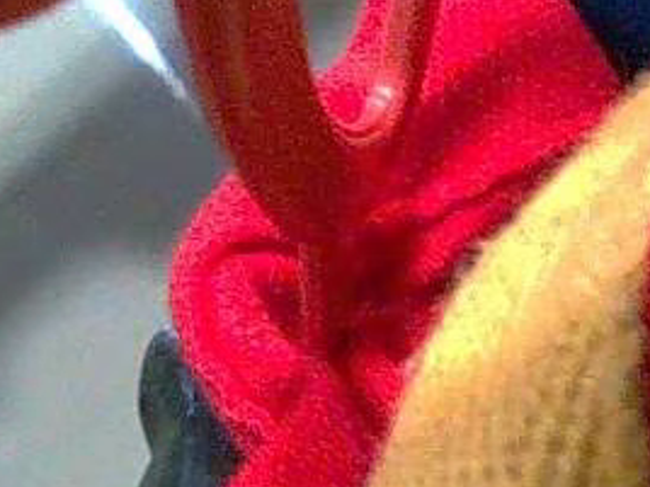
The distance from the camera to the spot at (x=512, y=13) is 0.088 m.
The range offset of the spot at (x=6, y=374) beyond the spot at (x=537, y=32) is 0.871 m.
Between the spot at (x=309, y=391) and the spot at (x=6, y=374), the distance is 0.949 m.
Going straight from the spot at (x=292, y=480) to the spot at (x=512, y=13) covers 0.046 m.
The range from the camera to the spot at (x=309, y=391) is 0.072 m.
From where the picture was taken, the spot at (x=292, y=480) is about 0.065 m away.
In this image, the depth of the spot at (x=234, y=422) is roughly 0.075 m.
